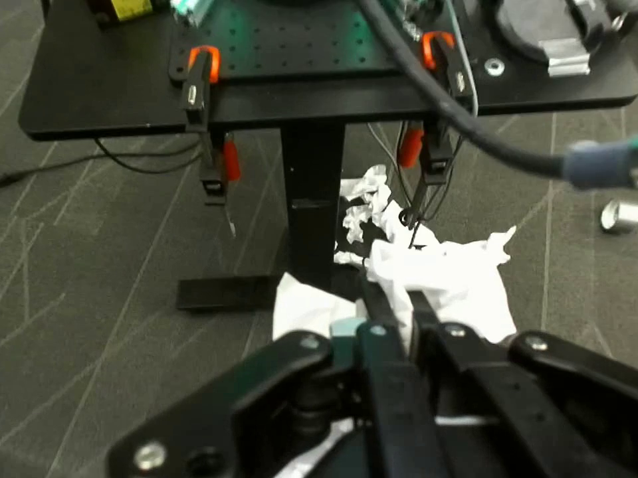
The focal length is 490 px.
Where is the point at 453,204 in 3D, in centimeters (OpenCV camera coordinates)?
(36.1, -9.4, 133.0)

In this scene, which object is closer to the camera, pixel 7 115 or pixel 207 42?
pixel 207 42

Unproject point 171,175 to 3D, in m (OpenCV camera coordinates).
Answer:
(-0.407, -0.175, 1.329)

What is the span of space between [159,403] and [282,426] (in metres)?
1.043

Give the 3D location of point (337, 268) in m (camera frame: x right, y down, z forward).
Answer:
(0.044, 0.071, 1.170)

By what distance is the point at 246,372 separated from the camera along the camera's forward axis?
0.351 feet

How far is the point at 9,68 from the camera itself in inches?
59.30

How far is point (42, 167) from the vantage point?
1.336m

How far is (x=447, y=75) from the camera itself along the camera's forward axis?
17.26 inches

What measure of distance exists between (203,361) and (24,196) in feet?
2.272

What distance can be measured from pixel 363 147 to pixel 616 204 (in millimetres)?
669

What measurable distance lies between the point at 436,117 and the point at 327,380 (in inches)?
15.79

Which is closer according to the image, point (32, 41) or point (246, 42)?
point (246, 42)

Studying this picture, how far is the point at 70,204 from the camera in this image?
1284 millimetres

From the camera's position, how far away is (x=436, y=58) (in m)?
0.464

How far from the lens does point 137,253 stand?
1.220m

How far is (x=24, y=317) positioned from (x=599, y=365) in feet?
4.236

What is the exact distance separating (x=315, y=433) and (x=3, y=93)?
67.74 inches

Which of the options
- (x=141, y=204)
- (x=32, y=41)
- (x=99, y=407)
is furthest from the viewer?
(x=32, y=41)

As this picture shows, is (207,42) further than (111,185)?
No

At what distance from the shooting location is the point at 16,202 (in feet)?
4.211

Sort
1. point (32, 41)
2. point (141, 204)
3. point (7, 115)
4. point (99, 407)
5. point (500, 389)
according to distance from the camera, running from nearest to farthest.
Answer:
point (500, 389), point (99, 407), point (141, 204), point (7, 115), point (32, 41)

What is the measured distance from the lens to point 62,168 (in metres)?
1.334
